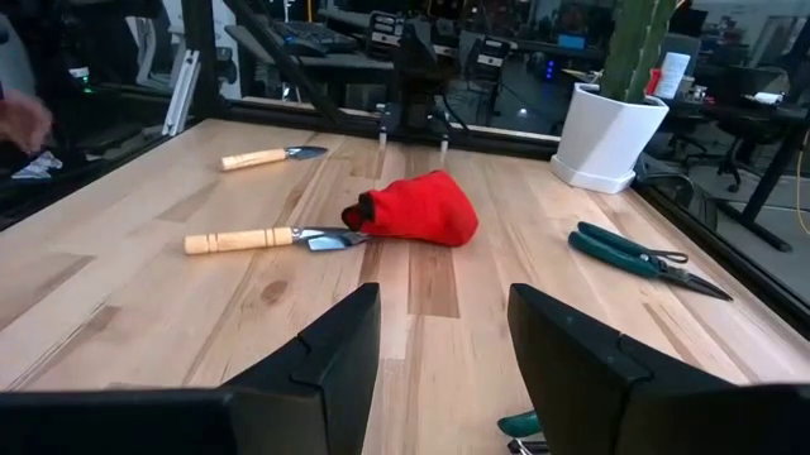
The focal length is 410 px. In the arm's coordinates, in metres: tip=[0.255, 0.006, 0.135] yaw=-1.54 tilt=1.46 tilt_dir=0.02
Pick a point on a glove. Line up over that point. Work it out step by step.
Glove: pixel (423, 210)
Spot straight below the gripper: below the image
Offset right in the image ≈ 0.012 m
Offset up in the image ≈ 0.280 m
Image right, in the arm's axes = (cos(yaw), sin(yaw)) = (cos(-1.54), sin(-1.54)) = (0.031, -1.000)
Image up, in the arm's axes = (-sin(yaw), cos(yaw)) = (1.000, 0.031)
Move = offset right * image right + offset up * image up = 0.012 * (0.031, -1.000) + 0.280 * (1.000, 0.031) = (0.280, -0.003) m
Target = tip + move = (0.255, 0.006) + (0.280, -0.003) = (0.535, 0.003) m
Length of the move = sqrt(0.280^2 + (-0.003)^2) = 0.280 m
Lined up to begin with (within 0.02 m)? 0.280 >= 0.02, so no
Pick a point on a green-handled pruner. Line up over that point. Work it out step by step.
Green-handled pruner: pixel (595, 240)
Spot straight below the gripper: below the image
Offset right in the image ≈ 0.209 m
Offset up in the image ≈ 0.309 m
Image right, in the arm's axes = (cos(yaw), sin(yaw)) = (cos(-1.54), sin(-1.54)) = (0.031, -1.000)
Image up, in the arm's axes = (-sin(yaw), cos(yaw)) = (1.000, 0.031)
Move = offset right * image right + offset up * image up = 0.209 * (0.031, -1.000) + 0.309 * (1.000, 0.031) = (0.315, -0.199) m
Target = tip + move = (0.255, 0.006) + (0.315, -0.199) = (0.570, -0.193) m
Length of the move = sqrt(0.315^2 + (-0.199)^2) = 0.373 m
Lined up to begin with (within 0.02 m)? 0.373 >= 0.02, so no
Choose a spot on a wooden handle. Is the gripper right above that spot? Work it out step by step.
Wooden handle: pixel (204, 244)
Spot straight below the gripper: below the image
Offset right in the image ≈ -0.183 m
Offset up in the image ≈ 0.228 m
Image right, in the arm's axes = (cos(yaw), sin(yaw)) = (cos(-1.54), sin(-1.54)) = (0.031, -1.000)
Image up, in the arm's axes = (-sin(yaw), cos(yaw)) = (1.000, 0.031)
Move = offset right * image right + offset up * image up = -0.183 * (0.031, -1.000) + 0.228 * (1.000, 0.031) = (0.222, 0.190) m
Target = tip + move = (0.255, 0.006) + (0.222, 0.190) = (0.477, 0.196) m
Length of the move = sqrt(0.222^2 + 0.190^2) = 0.292 m
Lined up (within 0.02 m)? 0.292 >= 0.02, so no
